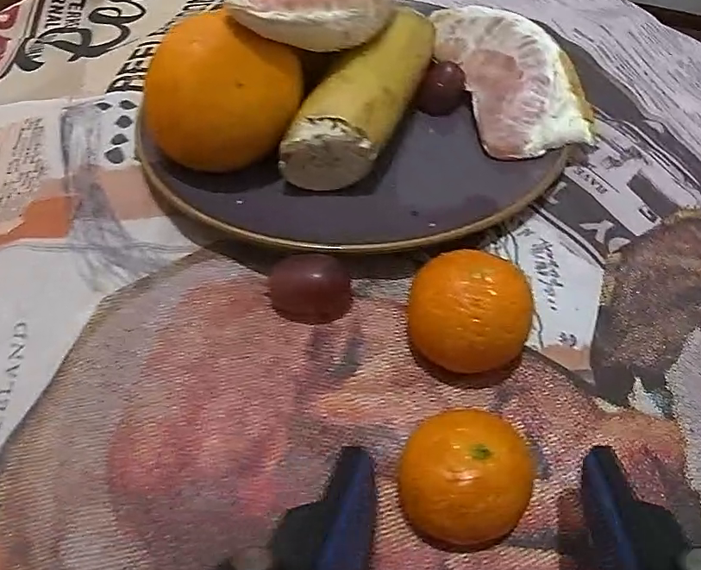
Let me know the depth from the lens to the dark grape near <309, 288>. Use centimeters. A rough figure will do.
Approximately 16 cm.
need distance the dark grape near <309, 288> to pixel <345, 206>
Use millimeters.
Close to 49 mm.
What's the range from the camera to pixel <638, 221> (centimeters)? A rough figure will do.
Approximately 20 cm.
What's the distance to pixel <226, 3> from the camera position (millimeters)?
Roughly 166 mm.
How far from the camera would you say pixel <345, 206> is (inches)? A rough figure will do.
The camera is 8 in from pixel <345, 206>.
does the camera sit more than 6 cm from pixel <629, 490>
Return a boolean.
true
